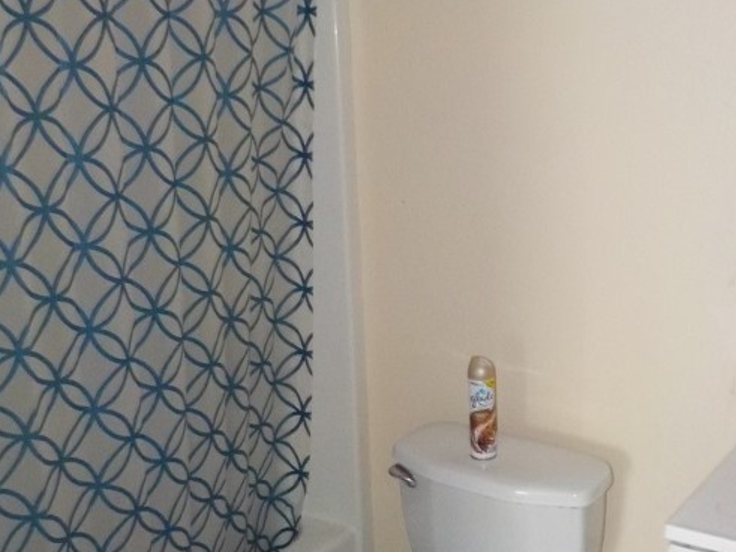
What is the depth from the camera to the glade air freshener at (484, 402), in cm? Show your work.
Edges: (481, 355), (484, 460)
True span across the line of sight ≈ 21.1 cm
Span in the image = √((484 − 481)² + (460 − 355)²) = 105 px
Focal length ≈ 1000 px
Depth = focal length × true span / span in the image = 1000 × 21.1 / 105 = 201.0 cm
